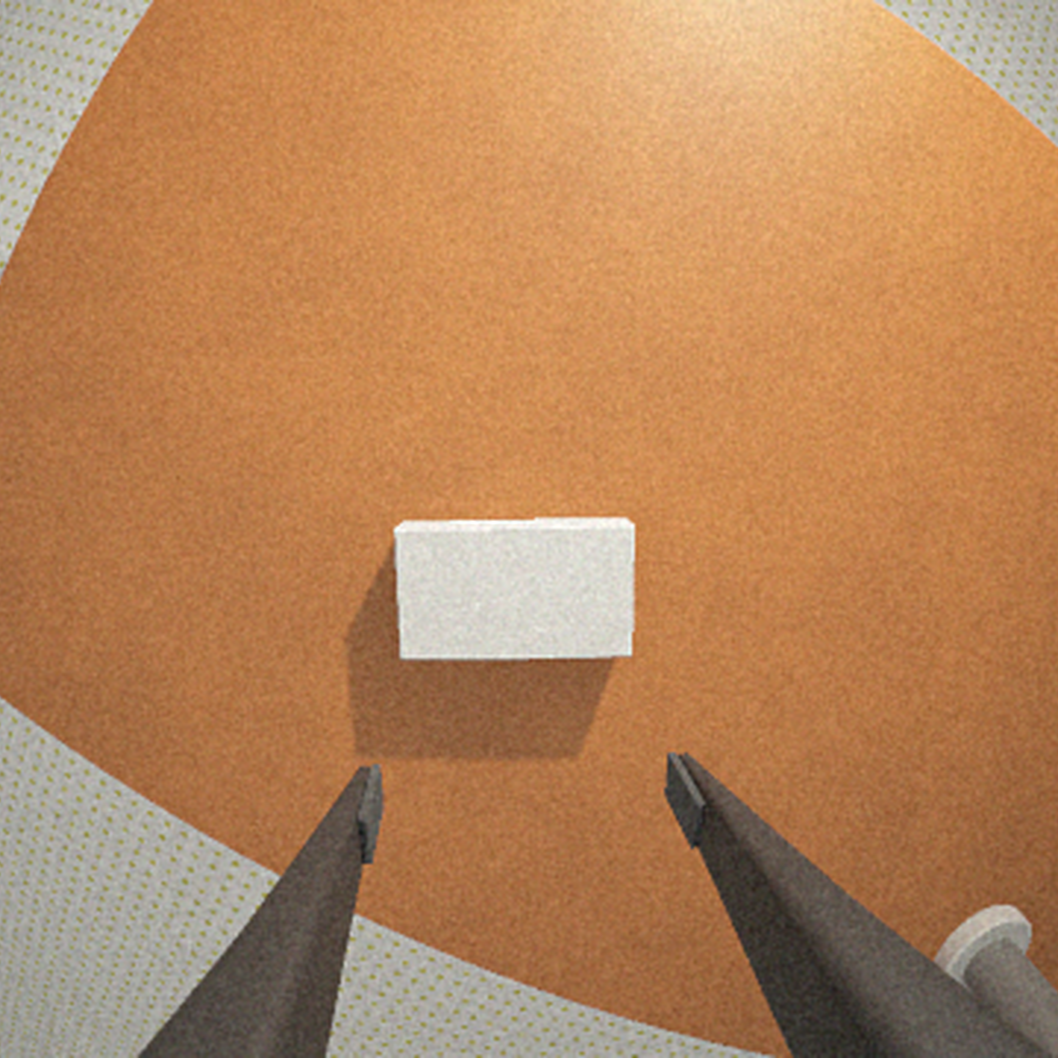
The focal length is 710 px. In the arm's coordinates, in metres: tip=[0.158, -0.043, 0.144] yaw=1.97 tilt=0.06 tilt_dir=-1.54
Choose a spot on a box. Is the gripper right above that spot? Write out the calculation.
Box: at (515, 589)
Spot straight below the gripper: (518, 583)
Offset right in the picture: about -0.002 m
Offset up in the picture: about -0.004 m
Picture right, in the arm's axes = (cos(yaw), sin(yaw)) = (cos(1.97), sin(1.97)) = (-0.389, 0.921)
Picture up, in the arm's axes = (-sin(yaw), cos(yaw)) = (-0.921, -0.389)
Move = offset right * picture right + offset up * picture up = -0.002 * (-0.389, 0.921) + (-0.004) * (-0.921, -0.389) = (0.004, 0.000) m
Goal = tip + move = (0.158, -0.043) + (0.004, 0.000) = (0.162, -0.043) m
Distance to move = sqrt(0.004^2 + 0.000^2) = 0.004 m
Lined up (within 0.02 m)? 0.004 < 0.02, so yes
